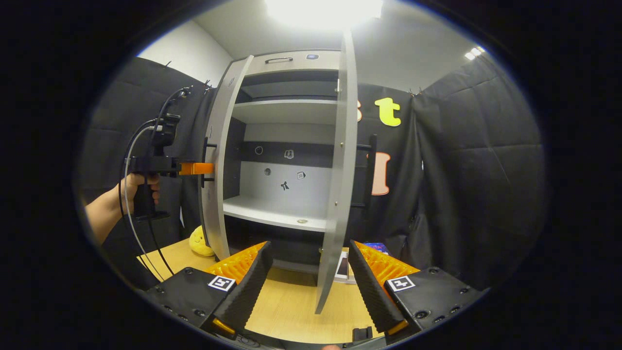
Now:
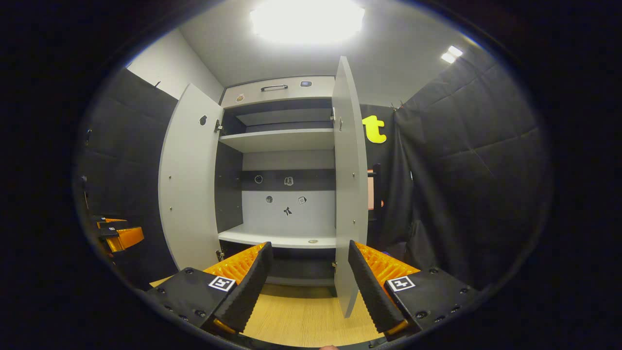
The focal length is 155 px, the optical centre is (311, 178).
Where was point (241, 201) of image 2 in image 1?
[239, 172]
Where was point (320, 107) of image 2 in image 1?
[325, 80]
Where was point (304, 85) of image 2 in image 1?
[310, 58]
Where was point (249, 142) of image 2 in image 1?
[252, 112]
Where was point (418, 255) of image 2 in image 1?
[416, 250]
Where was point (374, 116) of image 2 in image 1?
[390, 98]
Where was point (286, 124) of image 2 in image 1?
[294, 97]
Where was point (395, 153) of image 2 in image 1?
[408, 140]
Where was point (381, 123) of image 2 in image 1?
[396, 106]
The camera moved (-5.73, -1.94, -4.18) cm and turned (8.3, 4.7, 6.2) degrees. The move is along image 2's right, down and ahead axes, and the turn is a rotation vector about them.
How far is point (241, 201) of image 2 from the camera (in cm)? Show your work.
Same point in image 1: (239, 172)
Lens distortion: small
Without the rotation = (239, 172) rotated by (-8.3, -4.7, -6.2) degrees = (223, 204)
Parallax in x = 223 - 241 = -18 px
Pixels from centre = 223 - 311 = -88 px
Depth = (focal length × move right - pixels from centre × move ahead) / parallax = (155 × (-5.73) - (-88) × (-4.18)) / (-18) = (-888.15 - 367.84) / (-18) = -1255.99 / (-18) = 69.8 cm
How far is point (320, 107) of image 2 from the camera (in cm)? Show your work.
Same point in image 1: (325, 80)
Lens distortion: too large to triangulate
Estimated depth ≈ 57.5 cm
